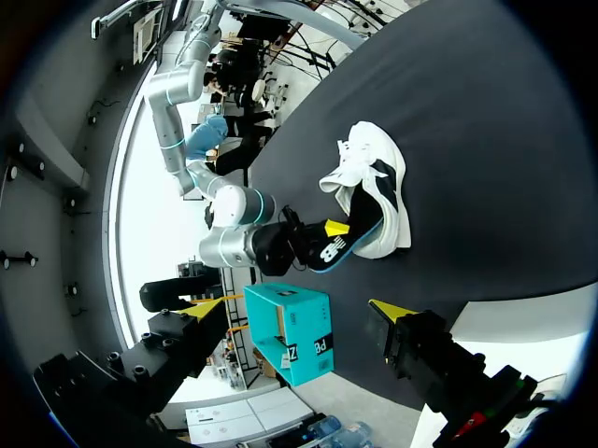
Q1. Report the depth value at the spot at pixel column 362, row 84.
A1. 39.3 cm

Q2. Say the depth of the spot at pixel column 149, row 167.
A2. 256.7 cm

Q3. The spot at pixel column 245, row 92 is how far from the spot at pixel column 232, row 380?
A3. 478.4 cm

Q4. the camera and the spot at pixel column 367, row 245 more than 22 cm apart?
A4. Yes

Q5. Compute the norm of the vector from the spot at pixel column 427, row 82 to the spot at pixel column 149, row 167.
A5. 372.0 cm

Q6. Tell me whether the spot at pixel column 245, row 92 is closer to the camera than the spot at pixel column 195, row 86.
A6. No

